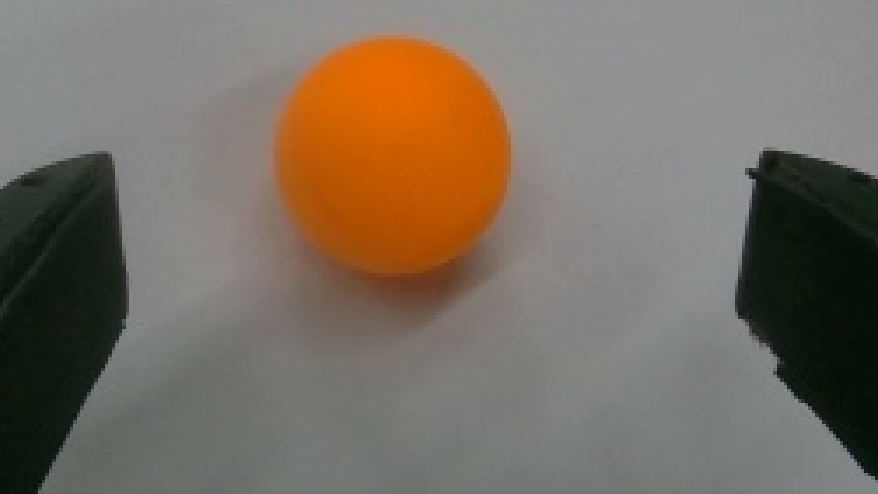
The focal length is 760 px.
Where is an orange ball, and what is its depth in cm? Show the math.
Pixel: (397, 138)
Edge pixels: (393, 40), (393, 275)
Apparent size = 275 - 40 = 235 px
Physical size: about 3.8 cm
Depth = focal length * physical size / apparent size = 760 * 3.8 / 235 = 12.3 cm
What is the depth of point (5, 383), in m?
0.07
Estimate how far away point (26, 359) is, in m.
0.07
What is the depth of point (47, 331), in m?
0.08
